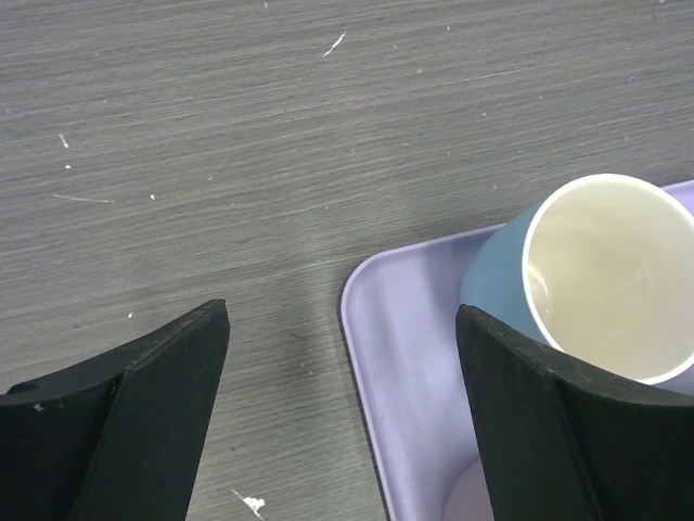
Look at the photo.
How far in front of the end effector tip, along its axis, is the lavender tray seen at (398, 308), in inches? Along the tool axis, the lavender tray seen at (398, 308) sits beyond the tool tip by 2.3 inches.
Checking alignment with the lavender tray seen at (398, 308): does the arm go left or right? Relative to my fingers, the lavender tray seen at (398, 308) is on my right.
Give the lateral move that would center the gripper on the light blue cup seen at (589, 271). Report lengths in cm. Seen from the wrist camera, the light blue cup seen at (589, 271) is offset from the fingertips by 12.7 centimeters right.
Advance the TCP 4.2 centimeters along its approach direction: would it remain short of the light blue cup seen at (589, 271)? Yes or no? yes
